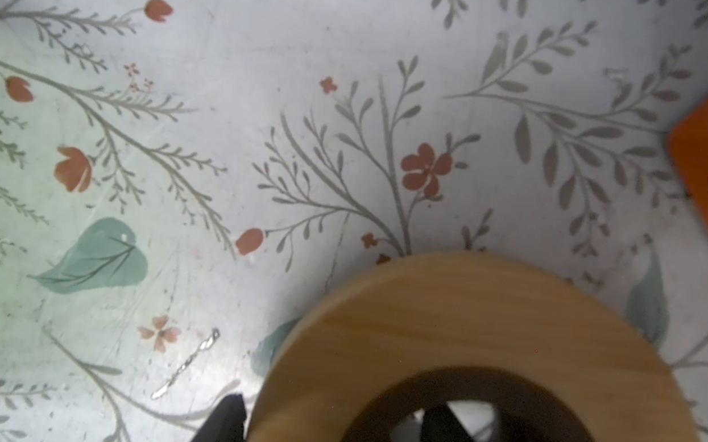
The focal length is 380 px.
> what depth is point (x=616, y=338) at
Depth: 8.2 cm.
> how far away is point (x=539, y=247) from the camera in this shot
That's 10.6 cm.
> How far is point (x=677, y=168) from where the picture was taken?
Estimated at 10.1 cm.
